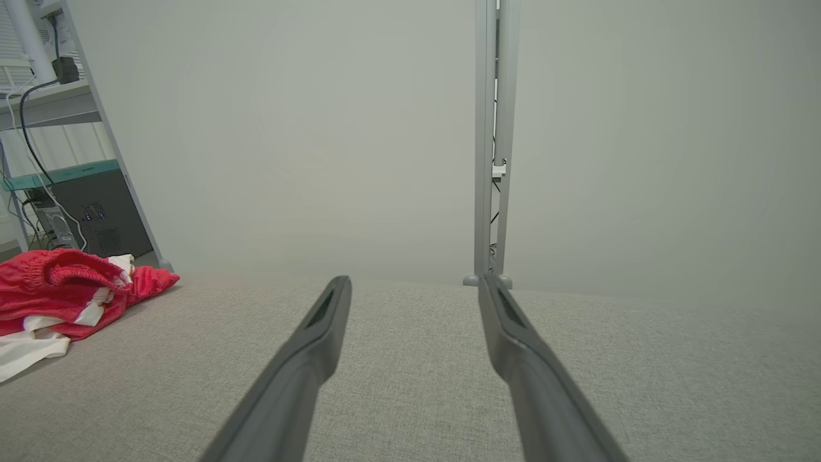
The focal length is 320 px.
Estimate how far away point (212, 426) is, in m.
0.246
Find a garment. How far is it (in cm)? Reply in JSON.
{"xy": [69, 289], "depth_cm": 37.4}
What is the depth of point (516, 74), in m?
0.570
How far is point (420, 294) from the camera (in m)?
0.430
